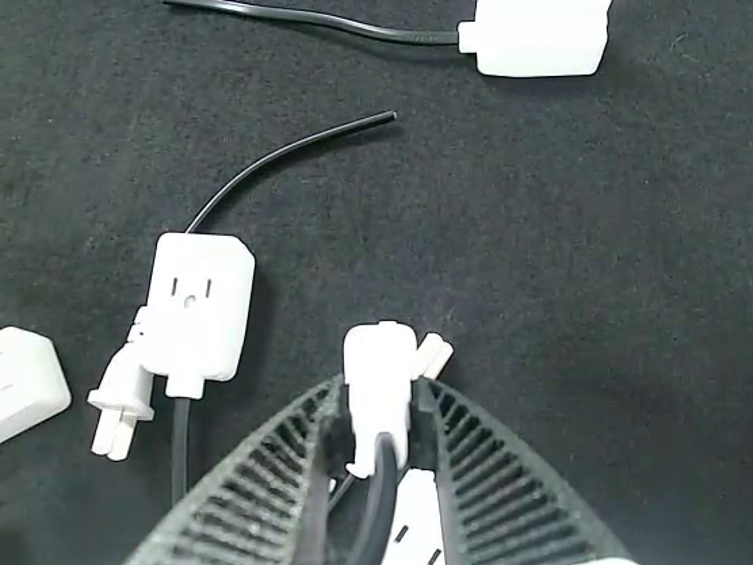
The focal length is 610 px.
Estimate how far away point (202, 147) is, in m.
0.249
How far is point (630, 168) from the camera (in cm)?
23.5
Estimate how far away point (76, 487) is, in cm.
21.1
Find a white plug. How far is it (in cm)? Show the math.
Pixel: (516, 37)
Edge pixels: (459, 38), (607, 38)
Apparent size = 607 − 459 = 148 px
Physical size ≈ 5.7 cm
Depth = focal length × physical size / apparent size = 610 × 5.7 / 148 = 23.5 cm
